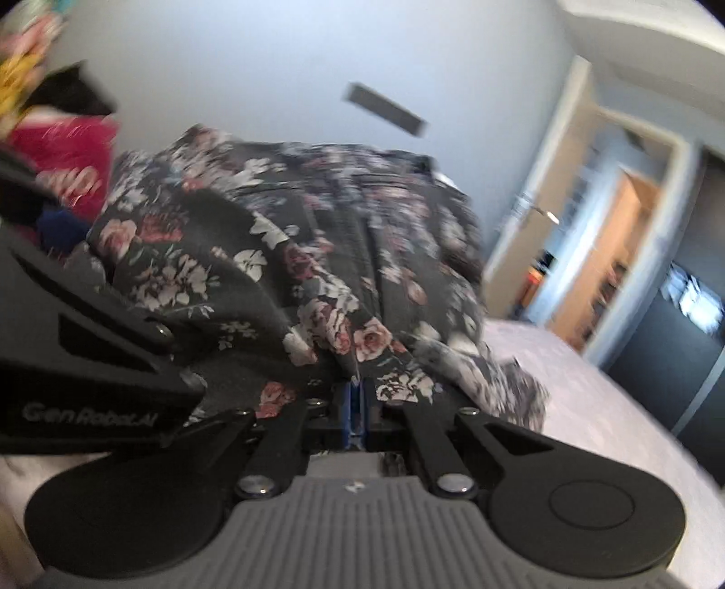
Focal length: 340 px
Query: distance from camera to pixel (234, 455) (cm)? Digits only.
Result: 6.9
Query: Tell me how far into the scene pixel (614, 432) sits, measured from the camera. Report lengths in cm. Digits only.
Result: 59.1
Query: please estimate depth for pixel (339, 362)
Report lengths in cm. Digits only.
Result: 12.0
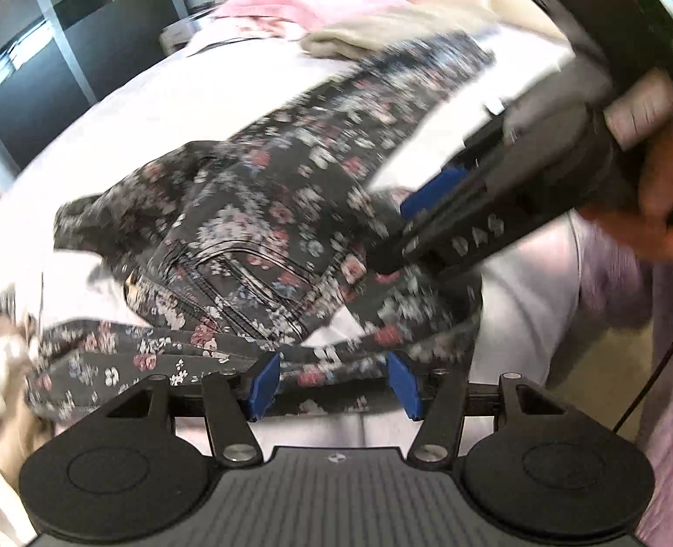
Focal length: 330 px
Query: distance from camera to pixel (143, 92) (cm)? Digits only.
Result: 85.0
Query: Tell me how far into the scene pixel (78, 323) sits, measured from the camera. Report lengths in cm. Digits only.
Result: 27.8
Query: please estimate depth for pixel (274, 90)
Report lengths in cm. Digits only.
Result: 54.7
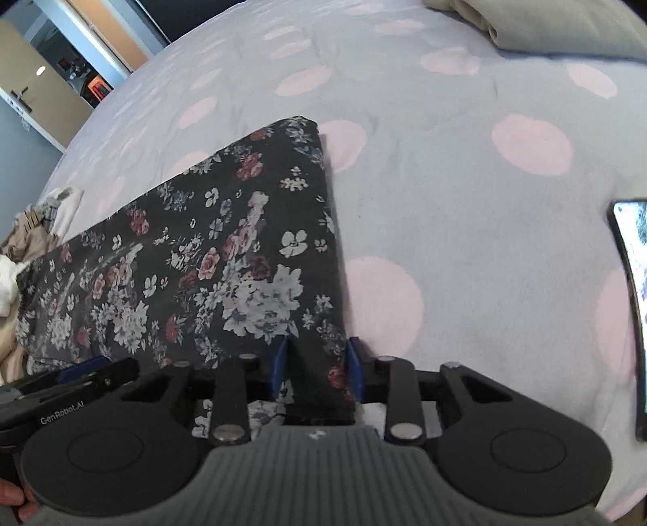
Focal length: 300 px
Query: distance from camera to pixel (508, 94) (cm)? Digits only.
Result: 19.0
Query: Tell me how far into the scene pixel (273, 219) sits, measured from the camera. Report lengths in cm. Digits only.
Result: 17.7
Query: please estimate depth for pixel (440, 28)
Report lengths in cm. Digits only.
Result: 26.8
